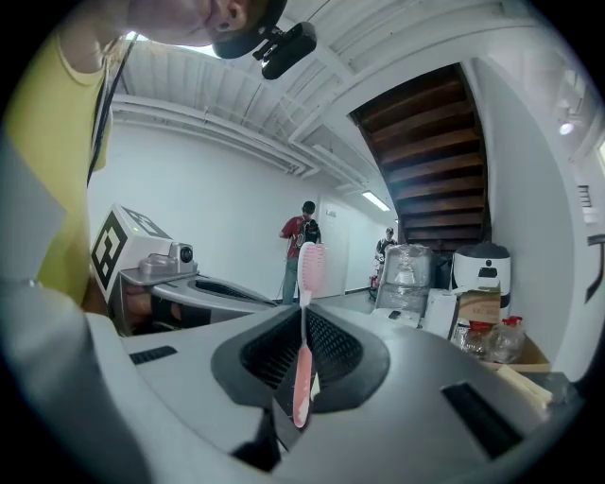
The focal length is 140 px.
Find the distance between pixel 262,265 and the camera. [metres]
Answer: 2.15m.
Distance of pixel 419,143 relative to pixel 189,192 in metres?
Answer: My estimate is 2.91m.
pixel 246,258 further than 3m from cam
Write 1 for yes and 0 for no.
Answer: 0
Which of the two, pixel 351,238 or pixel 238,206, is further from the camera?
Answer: The more distant is pixel 351,238.
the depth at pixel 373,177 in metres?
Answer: Close to 2.59m.
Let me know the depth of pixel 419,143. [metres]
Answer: Estimated at 1.18m.
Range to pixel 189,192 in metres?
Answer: Depth: 1.56m.
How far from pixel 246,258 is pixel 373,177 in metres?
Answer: Just about 2.79m.
